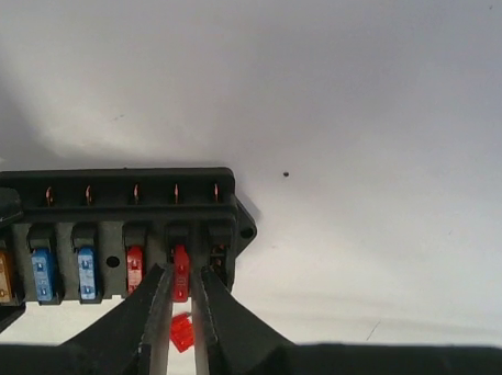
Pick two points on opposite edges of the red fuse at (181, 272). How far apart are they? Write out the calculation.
True span ≈ 2.1 cm
Opposite edges: (181, 246), (181, 302)
Span in pixels = 302 − 246 = 56 px
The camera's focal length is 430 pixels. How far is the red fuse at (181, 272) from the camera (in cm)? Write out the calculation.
Distance from the camera = focal length × true span / span in pixels = 430 × 2.1 / 56 = 16.1 cm
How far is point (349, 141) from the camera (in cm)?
17.0
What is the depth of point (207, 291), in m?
0.114
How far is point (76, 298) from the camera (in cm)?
16.8
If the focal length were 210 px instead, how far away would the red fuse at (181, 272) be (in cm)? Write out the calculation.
Distance from the camera = focal length × true span / span in pixels = 210 × 2.1 / 56 = 7.9 cm
